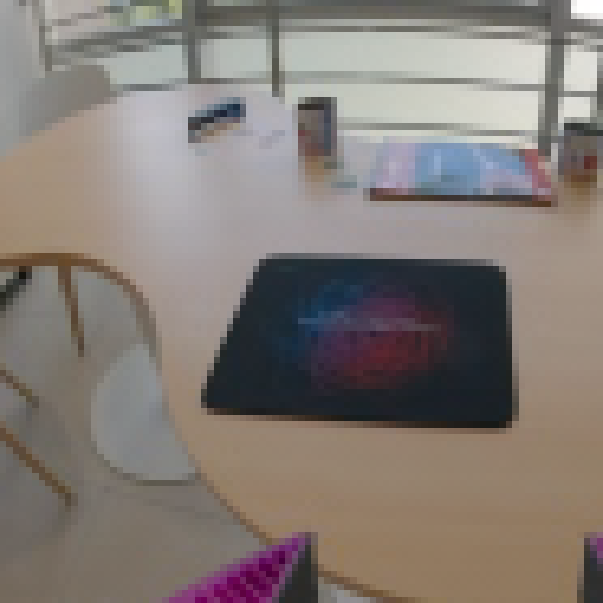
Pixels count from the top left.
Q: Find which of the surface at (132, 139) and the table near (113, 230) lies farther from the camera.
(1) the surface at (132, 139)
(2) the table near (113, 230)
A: (1)
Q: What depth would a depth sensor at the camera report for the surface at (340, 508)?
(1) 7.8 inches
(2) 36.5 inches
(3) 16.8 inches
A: (3)
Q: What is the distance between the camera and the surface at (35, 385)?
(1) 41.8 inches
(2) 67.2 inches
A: (2)
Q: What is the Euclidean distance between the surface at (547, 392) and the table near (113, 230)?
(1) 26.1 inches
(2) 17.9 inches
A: (1)
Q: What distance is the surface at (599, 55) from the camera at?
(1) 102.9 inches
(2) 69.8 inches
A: (2)
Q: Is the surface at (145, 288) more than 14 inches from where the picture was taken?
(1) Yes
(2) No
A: (1)
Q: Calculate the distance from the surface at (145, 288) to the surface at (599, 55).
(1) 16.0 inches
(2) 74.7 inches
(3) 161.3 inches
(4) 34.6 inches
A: (2)
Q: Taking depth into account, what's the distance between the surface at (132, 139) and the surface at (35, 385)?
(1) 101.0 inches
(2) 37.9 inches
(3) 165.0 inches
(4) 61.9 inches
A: (2)
